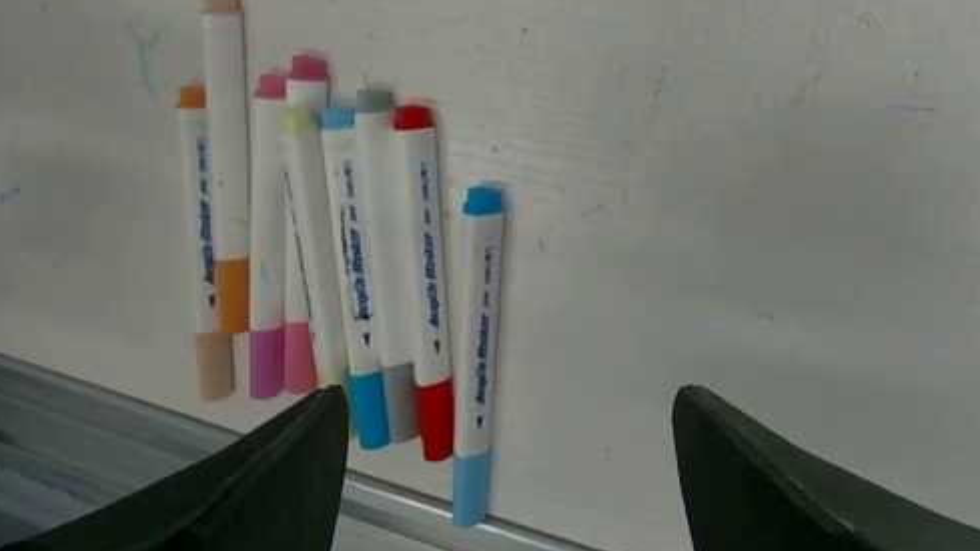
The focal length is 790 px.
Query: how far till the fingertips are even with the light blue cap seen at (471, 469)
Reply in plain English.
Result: The light blue cap seen at (471, 469) is 4.3 cm ahead.
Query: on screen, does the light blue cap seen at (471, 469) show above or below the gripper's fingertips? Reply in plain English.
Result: The light blue cap seen at (471, 469) appears below the gripper's fingertips in the photo.
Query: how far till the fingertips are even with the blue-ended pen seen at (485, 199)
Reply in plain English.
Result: The blue-ended pen seen at (485, 199) is 9.3 cm ahead.
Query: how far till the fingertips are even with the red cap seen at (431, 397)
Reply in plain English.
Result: The red cap seen at (431, 397) is 6.1 cm ahead.
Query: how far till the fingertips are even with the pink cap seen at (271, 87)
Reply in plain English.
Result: The pink cap seen at (271, 87) is 13.3 cm ahead.
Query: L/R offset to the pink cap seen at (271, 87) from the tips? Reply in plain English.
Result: 8.0 cm to the left, more or less.
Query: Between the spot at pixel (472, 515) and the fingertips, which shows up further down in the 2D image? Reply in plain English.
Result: The spot at pixel (472, 515) is further down in the 2D image.
